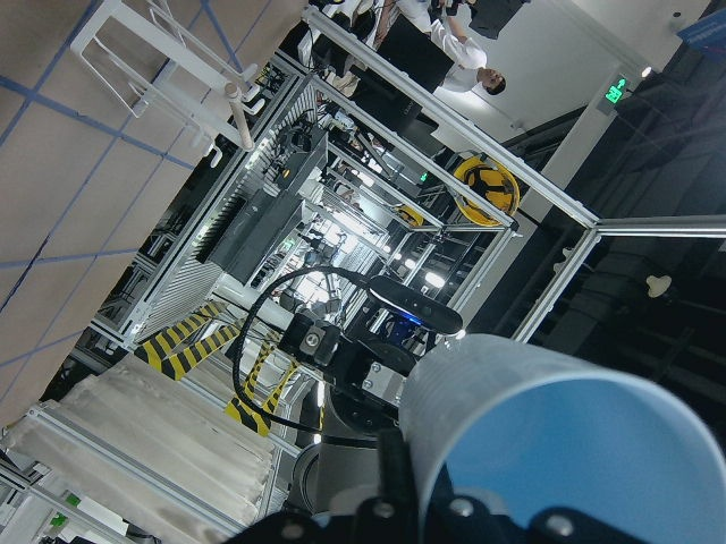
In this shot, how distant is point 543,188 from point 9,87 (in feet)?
3.628

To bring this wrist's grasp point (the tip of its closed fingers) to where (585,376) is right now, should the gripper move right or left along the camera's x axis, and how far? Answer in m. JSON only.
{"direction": "right", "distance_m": 0.039}

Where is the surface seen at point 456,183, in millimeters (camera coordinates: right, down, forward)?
(322, -325, 1874)

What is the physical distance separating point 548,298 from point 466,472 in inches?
48.35

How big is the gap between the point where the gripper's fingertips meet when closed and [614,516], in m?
0.062

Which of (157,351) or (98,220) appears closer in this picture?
(98,220)

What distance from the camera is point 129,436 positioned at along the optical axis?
8.329 feet

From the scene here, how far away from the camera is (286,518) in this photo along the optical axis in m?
0.107

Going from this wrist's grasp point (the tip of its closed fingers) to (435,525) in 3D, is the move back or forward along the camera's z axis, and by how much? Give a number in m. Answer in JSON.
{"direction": "back", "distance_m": 0.050}

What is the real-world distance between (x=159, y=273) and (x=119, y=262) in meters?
0.626

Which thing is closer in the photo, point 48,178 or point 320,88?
point 48,178

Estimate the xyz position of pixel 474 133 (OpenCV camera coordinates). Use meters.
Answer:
(0.263, -0.341, 1.273)

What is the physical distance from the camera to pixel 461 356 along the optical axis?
16.6 centimetres

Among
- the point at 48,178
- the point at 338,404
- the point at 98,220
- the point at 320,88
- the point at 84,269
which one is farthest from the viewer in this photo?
the point at 320,88

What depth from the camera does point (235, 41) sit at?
1001 mm

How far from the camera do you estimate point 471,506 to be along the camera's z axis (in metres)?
0.113

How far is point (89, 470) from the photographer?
6.891ft

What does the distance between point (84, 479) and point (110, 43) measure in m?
1.995

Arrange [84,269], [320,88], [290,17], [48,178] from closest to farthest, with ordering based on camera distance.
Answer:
[48,178], [84,269], [290,17], [320,88]

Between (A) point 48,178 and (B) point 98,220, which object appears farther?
(B) point 98,220

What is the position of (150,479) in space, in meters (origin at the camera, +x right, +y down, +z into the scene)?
(-0.538, 0.514, 1.310)

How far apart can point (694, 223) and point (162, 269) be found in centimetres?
157.8

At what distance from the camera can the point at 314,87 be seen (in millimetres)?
1870

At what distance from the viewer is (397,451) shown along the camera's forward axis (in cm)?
14.3

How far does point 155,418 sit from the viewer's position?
2763 millimetres

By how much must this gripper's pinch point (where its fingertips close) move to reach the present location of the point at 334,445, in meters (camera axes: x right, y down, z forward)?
(-0.044, 0.110, 0.350)

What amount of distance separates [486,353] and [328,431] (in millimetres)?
380
